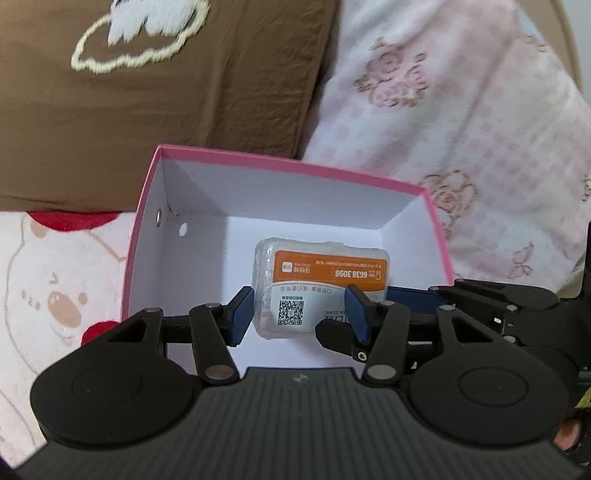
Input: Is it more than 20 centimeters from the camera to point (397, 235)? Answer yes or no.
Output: yes
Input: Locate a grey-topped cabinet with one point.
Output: not visible
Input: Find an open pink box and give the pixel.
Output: (142, 236)
